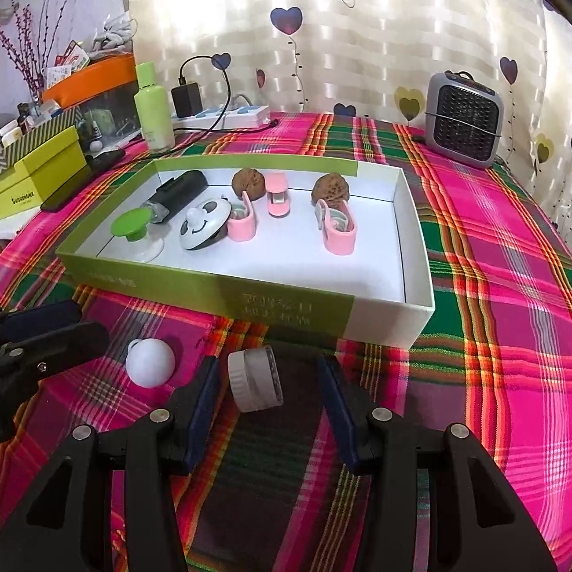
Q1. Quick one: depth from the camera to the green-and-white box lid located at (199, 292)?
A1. About 137 mm from the camera.

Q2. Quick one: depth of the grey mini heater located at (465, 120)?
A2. About 236 mm from the camera.

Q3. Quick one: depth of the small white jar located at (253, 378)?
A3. About 103 mm from the camera.

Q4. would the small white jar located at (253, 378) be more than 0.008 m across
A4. yes

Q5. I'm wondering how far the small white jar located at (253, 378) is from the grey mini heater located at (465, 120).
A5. Best guess: 410 mm.

